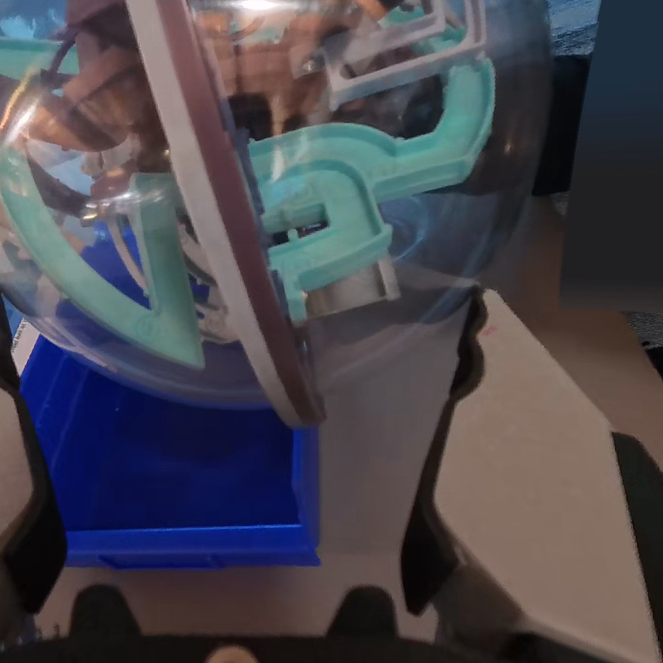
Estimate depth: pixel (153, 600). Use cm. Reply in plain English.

It's 33.3 centimeters away.

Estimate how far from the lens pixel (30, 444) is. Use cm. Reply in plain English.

Approximately 7.3 centimeters.

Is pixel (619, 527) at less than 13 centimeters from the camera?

Yes

